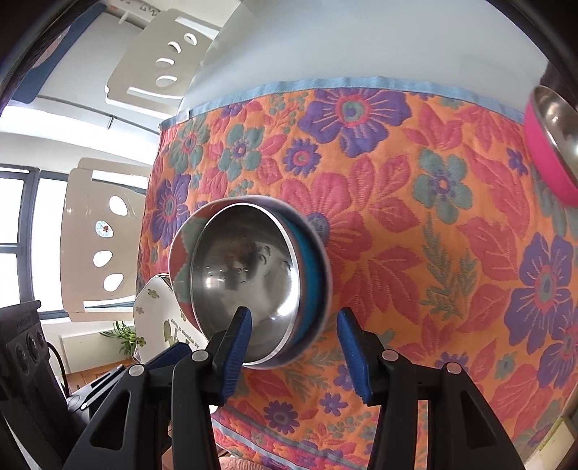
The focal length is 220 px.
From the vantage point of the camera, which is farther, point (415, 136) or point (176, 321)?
point (176, 321)

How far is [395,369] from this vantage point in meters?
0.066

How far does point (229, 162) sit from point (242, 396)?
0.300m

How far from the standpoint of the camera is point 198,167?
0.916ft

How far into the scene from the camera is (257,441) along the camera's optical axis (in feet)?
0.770

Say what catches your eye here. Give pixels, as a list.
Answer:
- pink bowl (549, 141)
- patterned bowl (325, 267)

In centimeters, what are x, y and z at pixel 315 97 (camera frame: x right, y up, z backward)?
(2.8, 18.1, -21.0)

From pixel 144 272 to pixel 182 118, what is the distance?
287 mm

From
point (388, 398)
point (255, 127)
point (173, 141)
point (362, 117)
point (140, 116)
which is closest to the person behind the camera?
point (388, 398)

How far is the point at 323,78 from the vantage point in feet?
0.682

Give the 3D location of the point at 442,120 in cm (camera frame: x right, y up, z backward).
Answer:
(15.0, 13.3, -15.1)

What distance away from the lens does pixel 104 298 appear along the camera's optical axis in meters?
0.378

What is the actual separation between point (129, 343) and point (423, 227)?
6.570ft

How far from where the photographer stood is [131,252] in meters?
0.423

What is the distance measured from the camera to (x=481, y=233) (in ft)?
0.461

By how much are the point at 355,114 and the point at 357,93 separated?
0.108 feet

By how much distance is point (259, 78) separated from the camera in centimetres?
24.8
